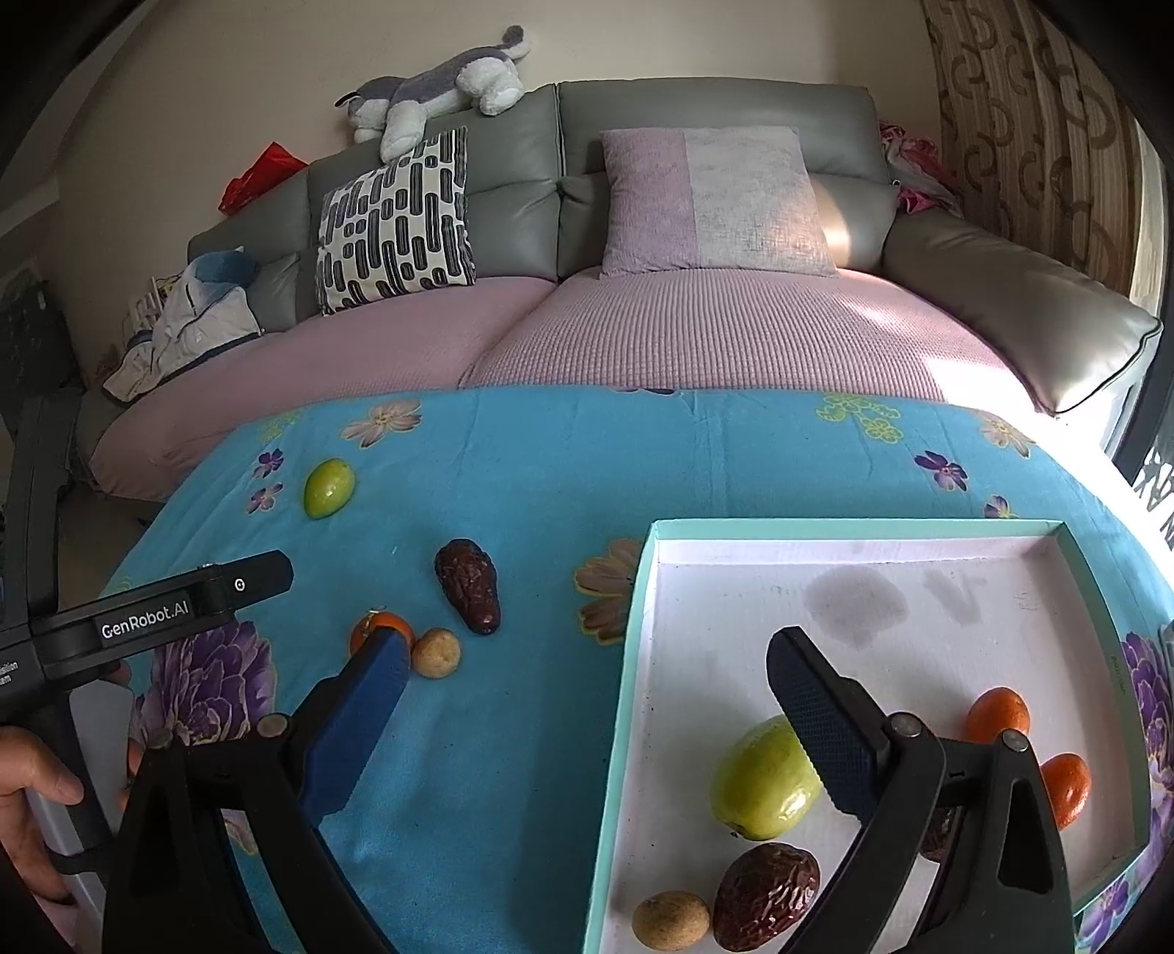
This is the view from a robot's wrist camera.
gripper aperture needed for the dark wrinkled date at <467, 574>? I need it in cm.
approx. 2.9 centimetres

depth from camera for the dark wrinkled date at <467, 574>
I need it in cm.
approx. 22.7 centimetres

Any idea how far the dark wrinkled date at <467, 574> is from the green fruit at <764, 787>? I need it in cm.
approx. 17.2 centimetres

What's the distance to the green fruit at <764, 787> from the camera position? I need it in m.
approx. 0.118 metres

